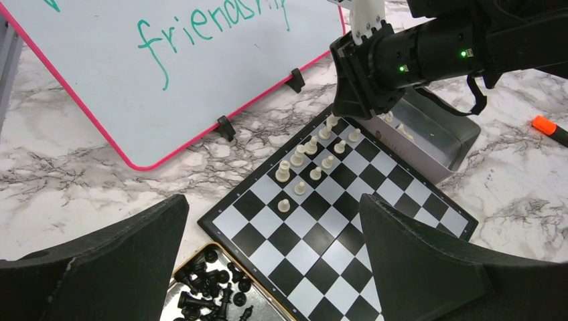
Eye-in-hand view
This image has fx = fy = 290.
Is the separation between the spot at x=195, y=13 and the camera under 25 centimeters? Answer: no
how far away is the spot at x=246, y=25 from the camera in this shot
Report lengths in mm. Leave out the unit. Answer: 402
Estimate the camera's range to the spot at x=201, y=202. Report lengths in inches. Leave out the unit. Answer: 15.3
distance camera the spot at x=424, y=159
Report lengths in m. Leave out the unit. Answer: 0.426
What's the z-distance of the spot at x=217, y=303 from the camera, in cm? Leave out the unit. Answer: 33.5
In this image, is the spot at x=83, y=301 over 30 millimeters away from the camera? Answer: yes
